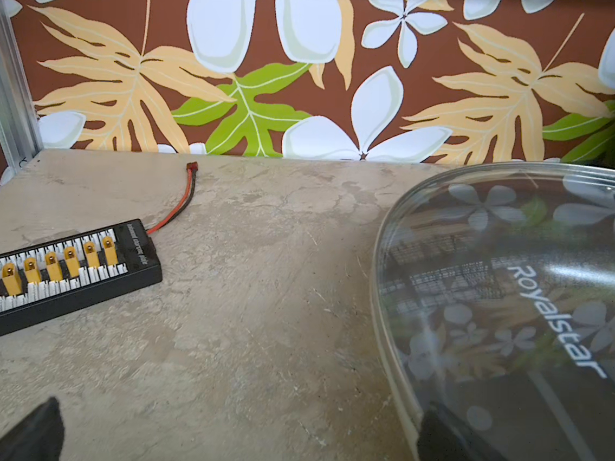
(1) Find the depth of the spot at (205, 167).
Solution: 43.6 cm
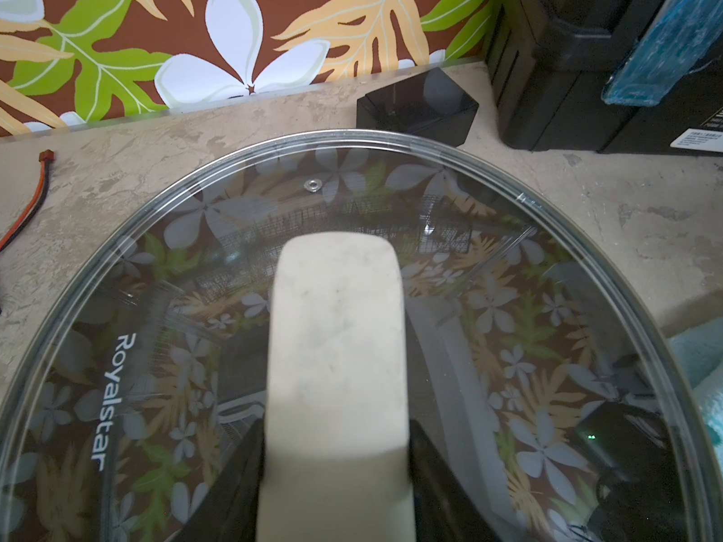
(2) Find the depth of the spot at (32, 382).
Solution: 13.1 cm
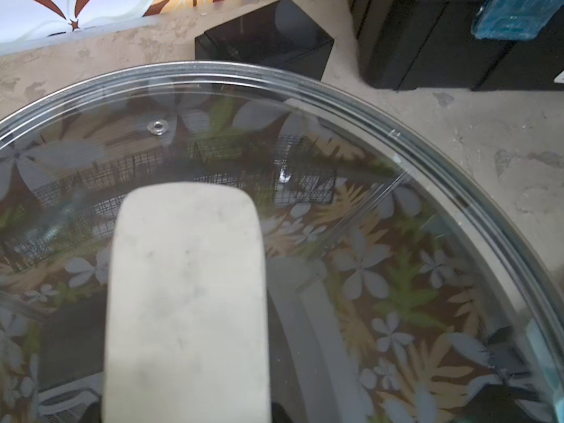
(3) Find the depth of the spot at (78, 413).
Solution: 16.0 cm
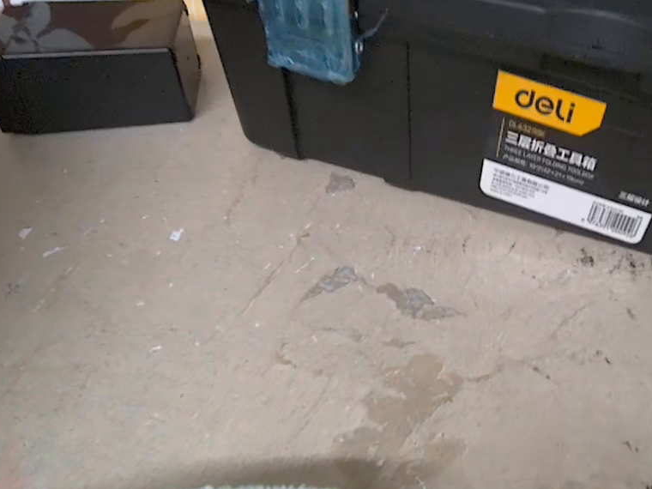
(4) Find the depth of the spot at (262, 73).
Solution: 31.7 cm
